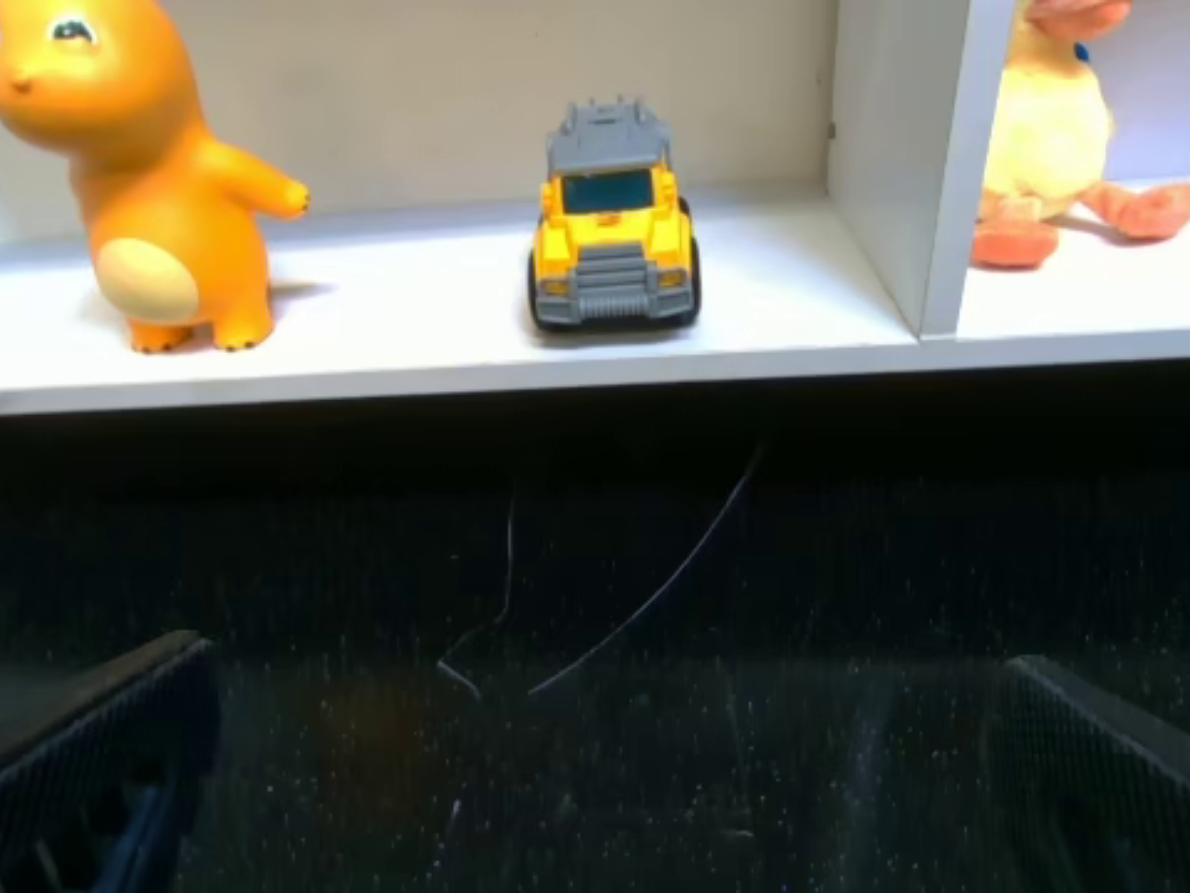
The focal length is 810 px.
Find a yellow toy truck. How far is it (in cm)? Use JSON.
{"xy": [613, 261], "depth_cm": 27.9}
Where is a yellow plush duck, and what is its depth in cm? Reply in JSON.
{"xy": [1054, 120], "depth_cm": 31.6}
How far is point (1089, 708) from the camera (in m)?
0.081
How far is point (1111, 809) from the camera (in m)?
0.074
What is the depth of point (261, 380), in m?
0.314
